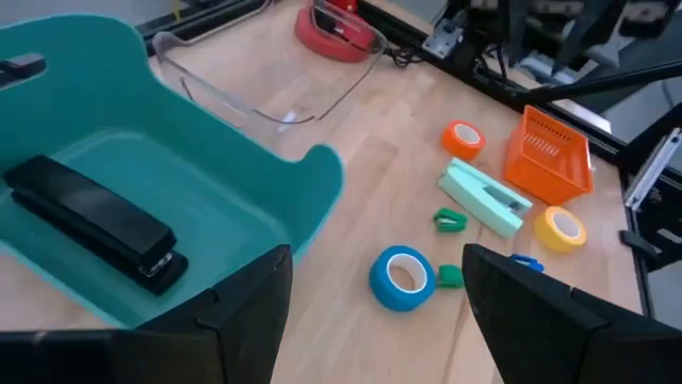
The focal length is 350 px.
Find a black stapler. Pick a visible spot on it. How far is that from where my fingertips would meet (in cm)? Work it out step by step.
Where the fingertips would meet: pixel (375, 255), depth ≈ 11.0 cm
Black stapler: pixel (122, 234), depth ≈ 24.5 cm
Forward = object depth - fingertip depth = 24.5 - 11.0 = 13.5 cm
Right of the fingertips ≈ -16.9 cm
Down from the fingertips ≈ 0.9 cm
Distance = sqrt(forward^2 + right^2 + down^2) = sqrt(13.5^2 + (-16.9)^2 + 0.9^2) = 21.6 cm
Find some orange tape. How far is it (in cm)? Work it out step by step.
Pixel: (463, 139)
Opposite edges: (447, 128), (478, 152)
Apparent size = sqrt((478 - 447)^2 + (152 - 128)^2) = 39 px
Actual size ≈ 5.8 cm
Depth = focal length * actual size / apparent size = 350 * 5.8 / 39 = 52.1 cm
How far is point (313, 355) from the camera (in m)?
0.29
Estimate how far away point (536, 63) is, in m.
0.81
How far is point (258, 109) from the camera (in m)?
0.45
